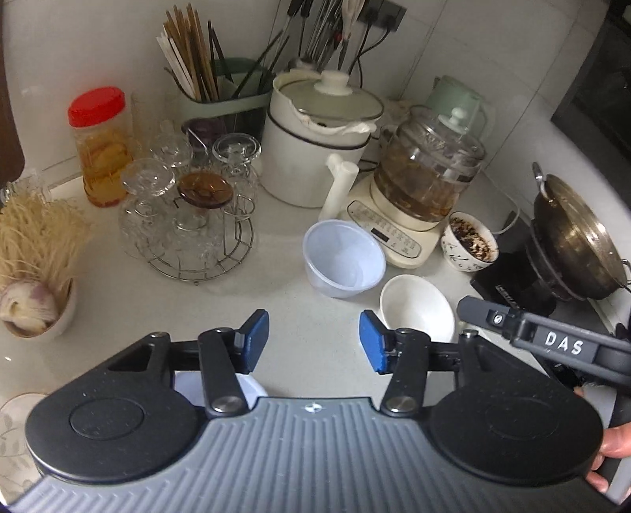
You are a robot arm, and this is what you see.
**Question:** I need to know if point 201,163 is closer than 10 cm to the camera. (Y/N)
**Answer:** N

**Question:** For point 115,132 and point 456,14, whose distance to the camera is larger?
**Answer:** Point 456,14

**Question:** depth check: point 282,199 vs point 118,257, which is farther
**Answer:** Point 282,199

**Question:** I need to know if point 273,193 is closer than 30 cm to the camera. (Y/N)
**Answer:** N

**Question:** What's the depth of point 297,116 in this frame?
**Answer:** Around 37.3 cm

